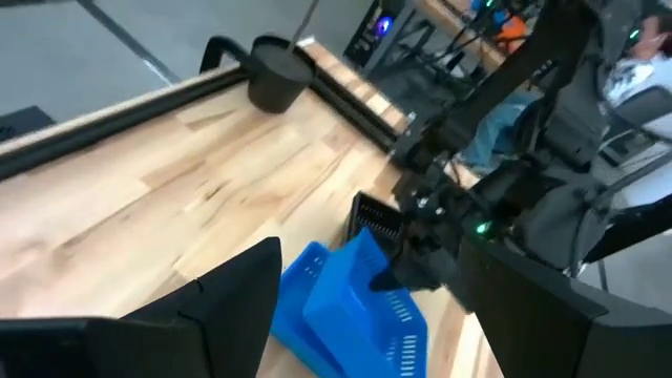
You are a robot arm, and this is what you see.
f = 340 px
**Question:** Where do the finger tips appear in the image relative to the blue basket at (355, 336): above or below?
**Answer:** above

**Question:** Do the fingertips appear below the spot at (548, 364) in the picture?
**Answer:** no

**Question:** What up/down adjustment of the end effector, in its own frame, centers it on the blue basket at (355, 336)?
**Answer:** 190 mm down

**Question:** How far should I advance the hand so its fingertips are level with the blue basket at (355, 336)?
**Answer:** 167 mm

